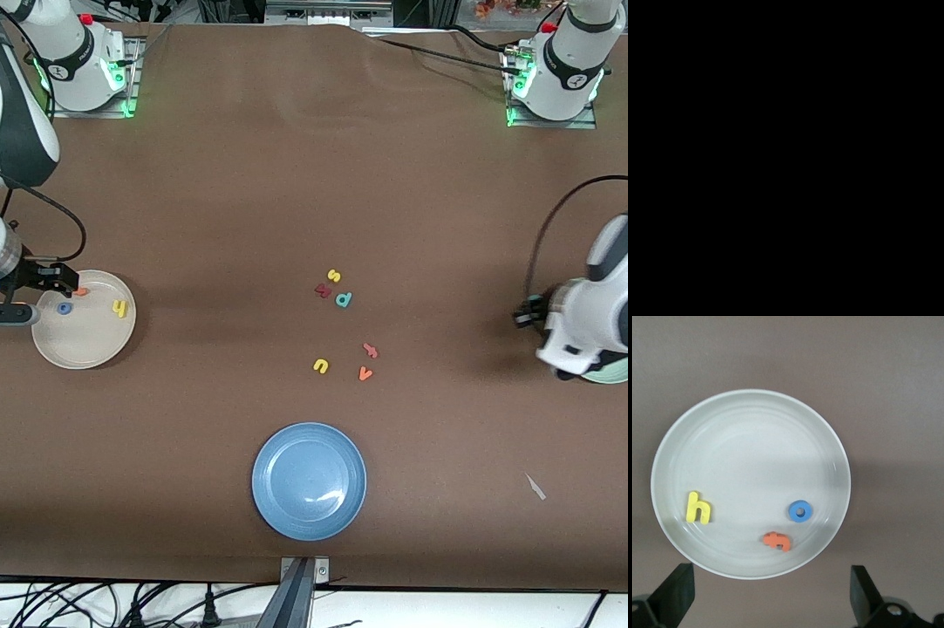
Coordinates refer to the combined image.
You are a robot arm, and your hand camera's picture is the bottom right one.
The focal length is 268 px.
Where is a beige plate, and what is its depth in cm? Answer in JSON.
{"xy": [751, 411], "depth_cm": 26.3}
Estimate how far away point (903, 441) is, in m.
0.30
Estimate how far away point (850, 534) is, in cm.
31.9
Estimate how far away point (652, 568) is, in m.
0.30
